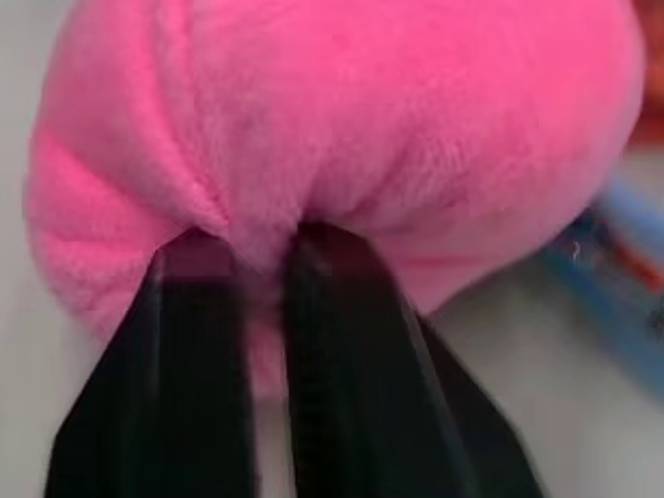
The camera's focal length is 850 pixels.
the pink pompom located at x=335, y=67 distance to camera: 8.5 centimeters
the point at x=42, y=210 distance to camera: 10.2 centimeters
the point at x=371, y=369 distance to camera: 7.0 centimeters
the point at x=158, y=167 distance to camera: 8.6 centimeters
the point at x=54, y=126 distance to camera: 9.9 centimeters
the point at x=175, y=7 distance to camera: 8.4 centimeters
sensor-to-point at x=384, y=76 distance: 8.8 centimeters
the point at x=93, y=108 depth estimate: 9.0 centimeters
